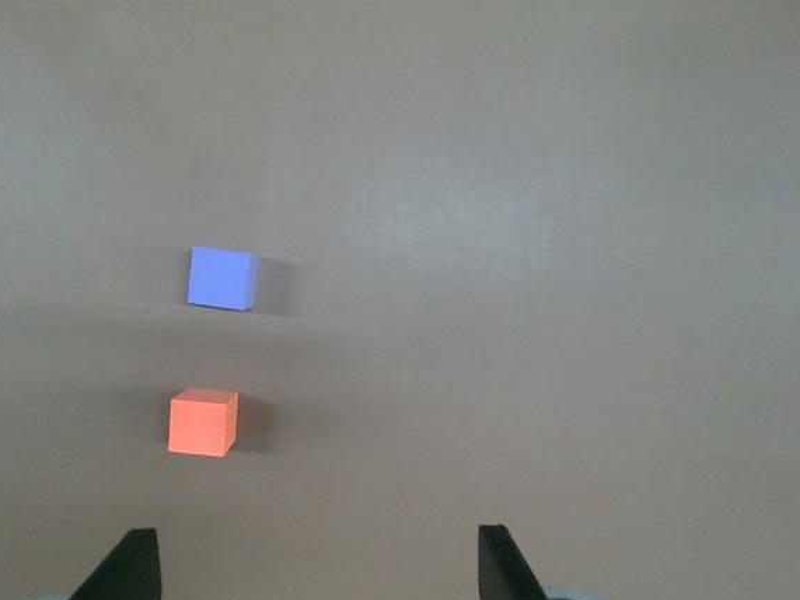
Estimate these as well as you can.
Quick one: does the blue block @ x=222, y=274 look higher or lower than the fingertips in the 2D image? Higher.
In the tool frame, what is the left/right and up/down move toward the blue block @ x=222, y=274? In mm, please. Left 126 millimeters, up 80 millimeters.
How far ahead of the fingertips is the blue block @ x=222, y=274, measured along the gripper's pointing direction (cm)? 42.2 centimeters.
